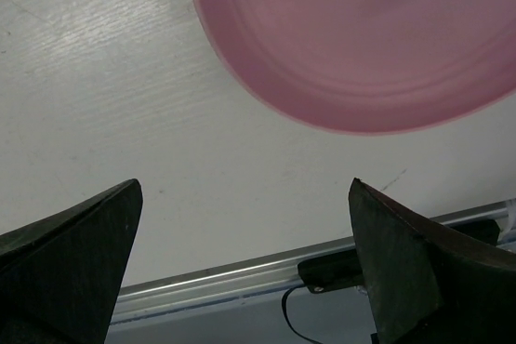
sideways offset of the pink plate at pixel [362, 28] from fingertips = 6.0 cm to the right
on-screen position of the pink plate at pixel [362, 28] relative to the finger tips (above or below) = above
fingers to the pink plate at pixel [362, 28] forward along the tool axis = 9.0 cm
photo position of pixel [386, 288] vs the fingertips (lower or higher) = lower
